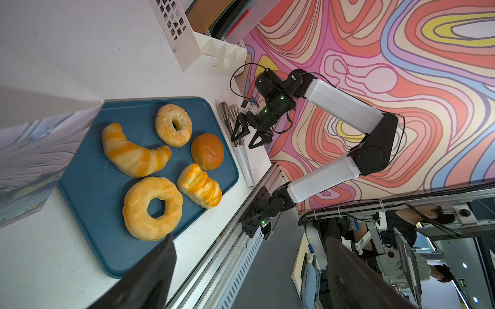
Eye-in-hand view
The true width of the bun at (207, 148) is 8.5 centimetres.
